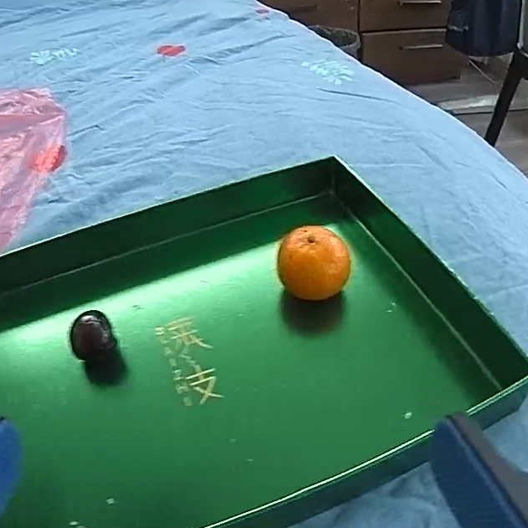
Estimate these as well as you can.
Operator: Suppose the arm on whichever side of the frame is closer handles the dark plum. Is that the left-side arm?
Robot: Yes.
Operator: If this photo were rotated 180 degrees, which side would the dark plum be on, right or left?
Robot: Right.
